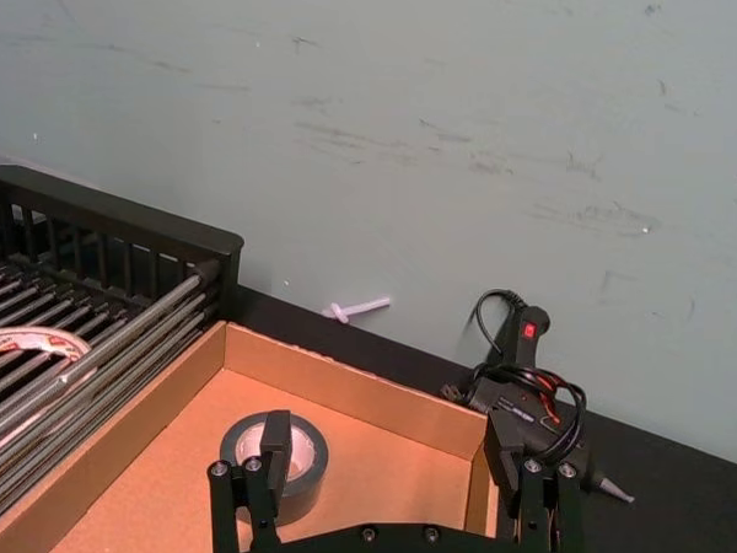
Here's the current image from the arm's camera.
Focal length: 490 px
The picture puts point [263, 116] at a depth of 16 inches.
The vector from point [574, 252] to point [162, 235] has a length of 12 inches.
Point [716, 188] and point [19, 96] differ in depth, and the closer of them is point [716, 188].
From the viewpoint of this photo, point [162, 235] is 13 inches away.
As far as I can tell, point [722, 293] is 13 inches from the camera.
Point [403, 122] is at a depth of 14 inches.
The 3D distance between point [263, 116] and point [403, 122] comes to 5 inches.
